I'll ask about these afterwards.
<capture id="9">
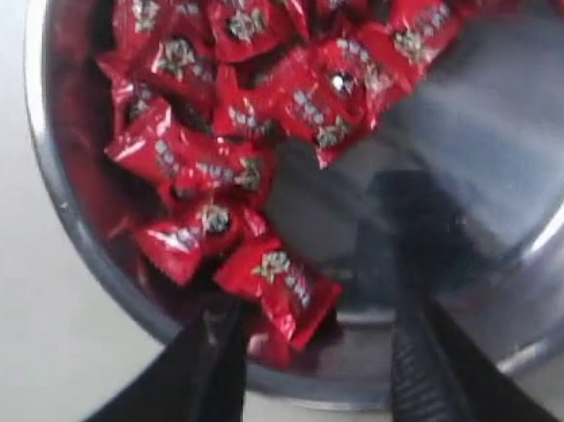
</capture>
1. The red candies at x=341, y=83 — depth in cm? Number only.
23.8
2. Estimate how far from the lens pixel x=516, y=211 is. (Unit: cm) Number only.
24.2
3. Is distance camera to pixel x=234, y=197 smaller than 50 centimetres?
yes
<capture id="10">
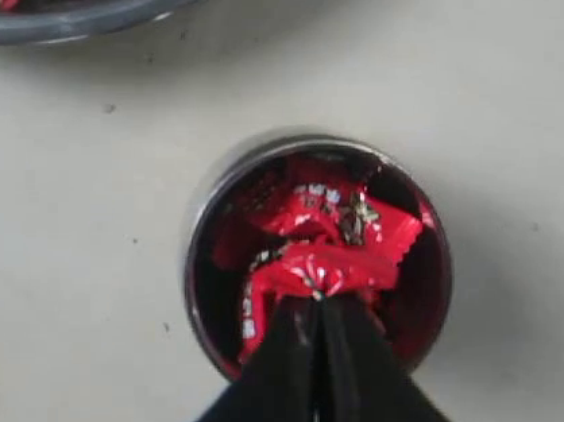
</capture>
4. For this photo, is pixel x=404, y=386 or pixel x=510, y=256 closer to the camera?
pixel x=404, y=386
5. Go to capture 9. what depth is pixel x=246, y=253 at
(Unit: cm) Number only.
25.0
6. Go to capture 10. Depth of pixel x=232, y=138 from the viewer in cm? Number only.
23.7
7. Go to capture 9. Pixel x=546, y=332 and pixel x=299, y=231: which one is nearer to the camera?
pixel x=546, y=332
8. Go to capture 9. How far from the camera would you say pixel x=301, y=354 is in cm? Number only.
23.5
